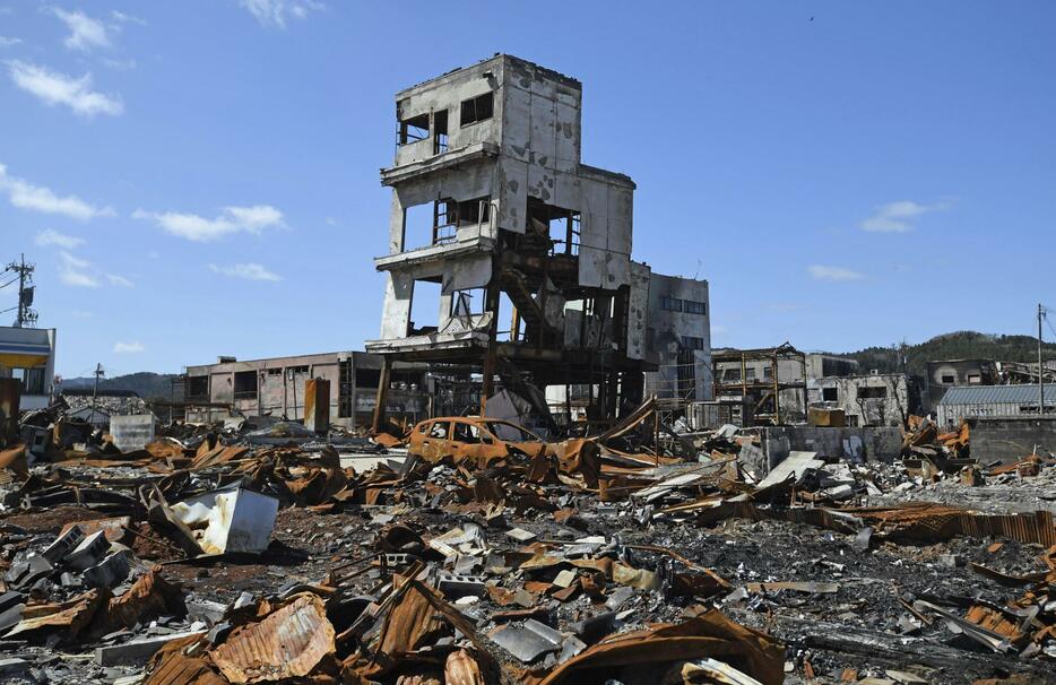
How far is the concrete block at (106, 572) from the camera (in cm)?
683.0
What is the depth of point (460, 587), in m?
6.750
